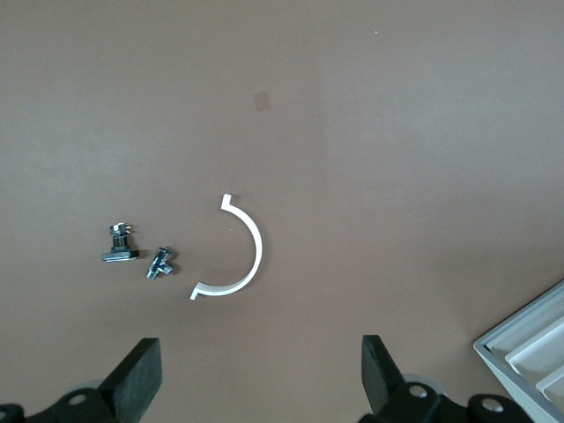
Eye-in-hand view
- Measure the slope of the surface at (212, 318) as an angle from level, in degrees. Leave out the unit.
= 0
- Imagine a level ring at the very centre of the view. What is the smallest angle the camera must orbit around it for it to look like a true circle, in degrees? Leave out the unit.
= 7
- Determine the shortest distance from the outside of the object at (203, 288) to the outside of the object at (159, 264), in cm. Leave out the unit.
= 4.8
